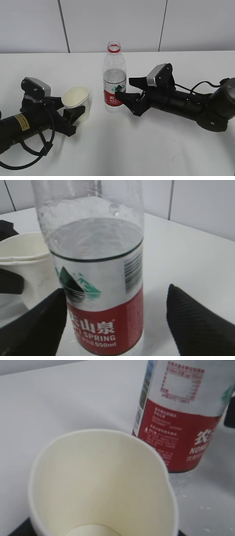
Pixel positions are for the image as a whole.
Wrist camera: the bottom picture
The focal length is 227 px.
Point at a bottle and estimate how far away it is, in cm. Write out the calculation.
Position in the image: (183, 429)
Endpoints: (139, 401), (220, 419)
Size in the image = sqrt((220 - 139)**2 + (419 - 401)**2) = 83 px
Physical size ~ 5.5 cm
Distance = focal length * physical size / size in the image = 227 * 5.5 / 83 = 15.0 cm
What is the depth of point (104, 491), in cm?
14.2
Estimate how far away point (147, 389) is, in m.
0.157
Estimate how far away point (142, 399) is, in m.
0.164
